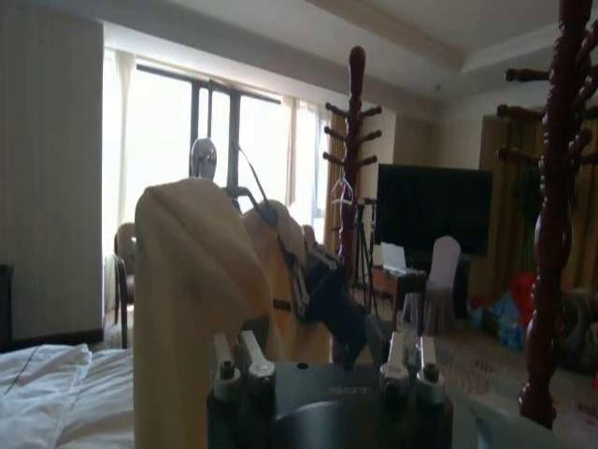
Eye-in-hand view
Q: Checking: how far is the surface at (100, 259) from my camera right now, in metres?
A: It's about 2.858 metres away.
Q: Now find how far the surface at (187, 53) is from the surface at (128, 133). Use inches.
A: Best guess: 46.6 inches.
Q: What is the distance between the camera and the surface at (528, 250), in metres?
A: Approximately 4.600 metres.
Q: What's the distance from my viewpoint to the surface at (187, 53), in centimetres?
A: Roughly 340.2 centimetres from the viewpoint.
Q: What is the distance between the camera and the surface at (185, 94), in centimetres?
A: I'd say 433.5 centimetres.
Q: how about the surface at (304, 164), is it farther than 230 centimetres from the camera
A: yes
